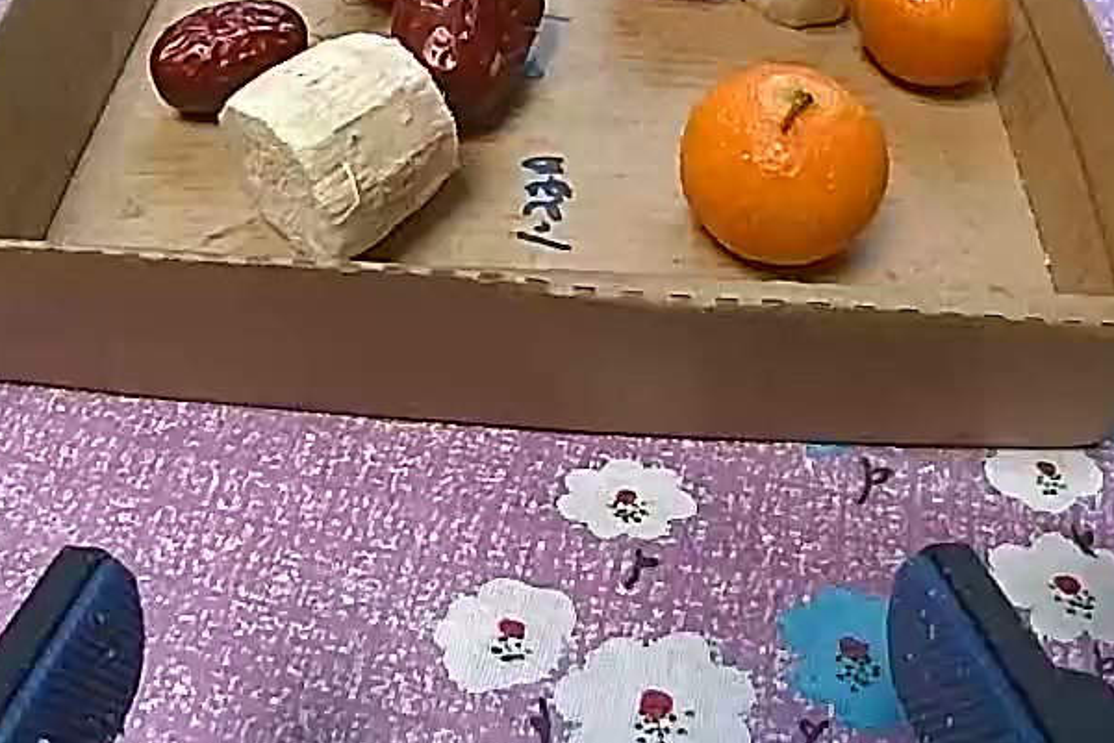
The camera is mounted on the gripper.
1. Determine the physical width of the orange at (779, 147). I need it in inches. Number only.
1.4
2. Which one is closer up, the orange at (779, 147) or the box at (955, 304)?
box
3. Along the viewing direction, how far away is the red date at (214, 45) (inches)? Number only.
8.5
